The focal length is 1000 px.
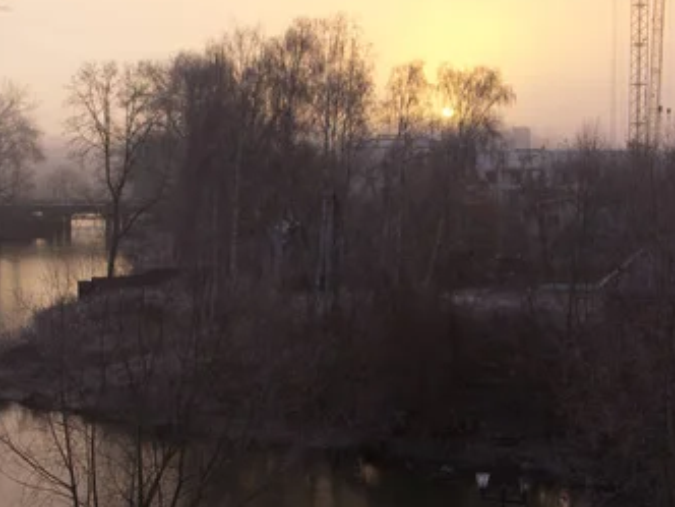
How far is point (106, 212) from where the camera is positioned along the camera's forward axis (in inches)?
1226

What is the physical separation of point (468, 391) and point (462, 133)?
1320 cm

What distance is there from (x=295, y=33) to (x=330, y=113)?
2345 mm

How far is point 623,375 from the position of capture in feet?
49.7

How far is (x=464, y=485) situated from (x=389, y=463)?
1659 millimetres

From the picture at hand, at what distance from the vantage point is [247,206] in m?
26.1

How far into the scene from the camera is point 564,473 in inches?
691

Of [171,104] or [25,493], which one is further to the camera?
[171,104]

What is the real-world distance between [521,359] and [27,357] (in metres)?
10.6

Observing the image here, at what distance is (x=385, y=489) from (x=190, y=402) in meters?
6.85

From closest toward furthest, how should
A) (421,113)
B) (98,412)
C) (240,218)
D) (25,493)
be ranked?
(25,493) < (98,412) < (240,218) < (421,113)

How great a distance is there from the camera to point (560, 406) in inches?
741

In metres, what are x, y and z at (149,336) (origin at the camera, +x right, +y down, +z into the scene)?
(-3.04, 1.35, 15.97)

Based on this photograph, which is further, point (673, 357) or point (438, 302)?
point (438, 302)

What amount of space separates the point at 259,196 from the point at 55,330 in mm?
14667

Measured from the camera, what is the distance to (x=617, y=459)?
16.6 metres

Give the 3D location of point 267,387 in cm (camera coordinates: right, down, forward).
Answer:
(-95, 180, 1341)

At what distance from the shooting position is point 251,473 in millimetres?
16408

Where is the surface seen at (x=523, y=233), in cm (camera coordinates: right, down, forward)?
(554, -63, 3058)

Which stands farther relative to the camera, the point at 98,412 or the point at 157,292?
the point at 157,292

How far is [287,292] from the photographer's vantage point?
22.2 m

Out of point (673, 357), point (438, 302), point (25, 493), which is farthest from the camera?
point (438, 302)

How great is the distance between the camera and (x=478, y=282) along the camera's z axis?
2655cm
